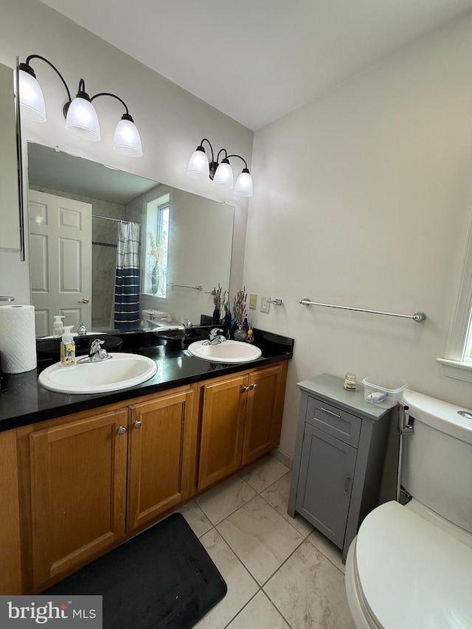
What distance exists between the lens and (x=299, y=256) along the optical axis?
1.75 m

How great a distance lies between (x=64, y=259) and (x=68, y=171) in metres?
0.44

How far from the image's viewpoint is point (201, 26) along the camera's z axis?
122 cm

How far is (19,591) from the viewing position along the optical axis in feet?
2.99

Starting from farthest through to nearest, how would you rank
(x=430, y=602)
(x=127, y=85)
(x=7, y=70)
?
1. (x=127, y=85)
2. (x=7, y=70)
3. (x=430, y=602)

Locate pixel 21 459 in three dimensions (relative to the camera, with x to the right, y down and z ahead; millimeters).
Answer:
(-720, 486, 864)

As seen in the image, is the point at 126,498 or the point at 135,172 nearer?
the point at 126,498

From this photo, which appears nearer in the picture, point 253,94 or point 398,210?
point 398,210

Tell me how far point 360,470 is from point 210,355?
1.07 meters

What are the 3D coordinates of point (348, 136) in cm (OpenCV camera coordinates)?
(65, -102, 148)

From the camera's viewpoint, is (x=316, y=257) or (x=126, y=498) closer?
(x=126, y=498)

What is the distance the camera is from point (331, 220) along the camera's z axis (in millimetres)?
1568

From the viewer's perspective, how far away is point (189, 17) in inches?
46.5

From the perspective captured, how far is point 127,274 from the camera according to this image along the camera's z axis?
1.55 m

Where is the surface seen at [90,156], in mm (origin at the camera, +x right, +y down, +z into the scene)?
(-764, -828, 1349)

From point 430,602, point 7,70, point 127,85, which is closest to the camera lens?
point 430,602

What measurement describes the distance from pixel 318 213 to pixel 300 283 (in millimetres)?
454

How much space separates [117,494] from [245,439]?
0.78m

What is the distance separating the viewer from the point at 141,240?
1.57 meters

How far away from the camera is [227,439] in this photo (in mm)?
1524

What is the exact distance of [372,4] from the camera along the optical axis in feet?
3.52

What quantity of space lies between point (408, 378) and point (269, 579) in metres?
1.13

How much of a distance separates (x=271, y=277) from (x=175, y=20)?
143cm
